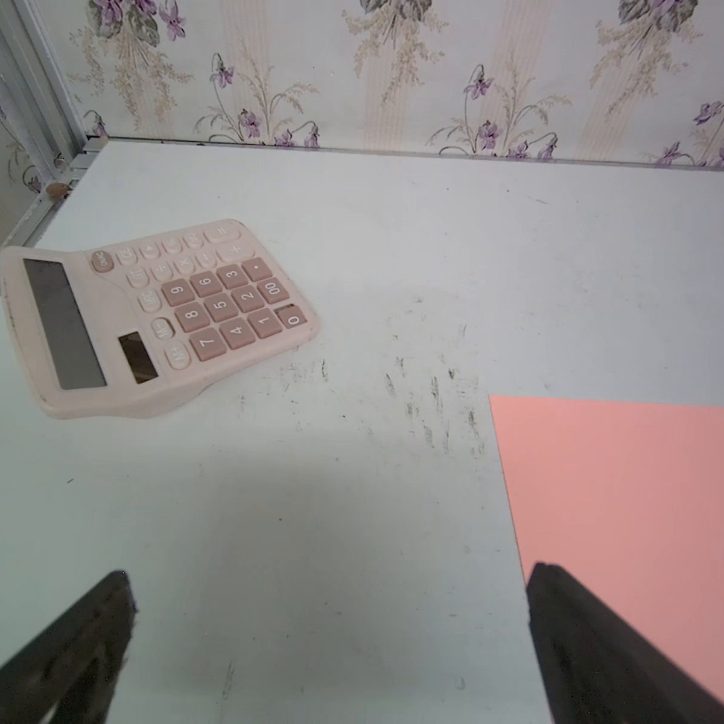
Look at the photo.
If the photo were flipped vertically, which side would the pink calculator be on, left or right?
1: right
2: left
2
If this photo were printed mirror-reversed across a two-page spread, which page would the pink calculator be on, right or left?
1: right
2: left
1
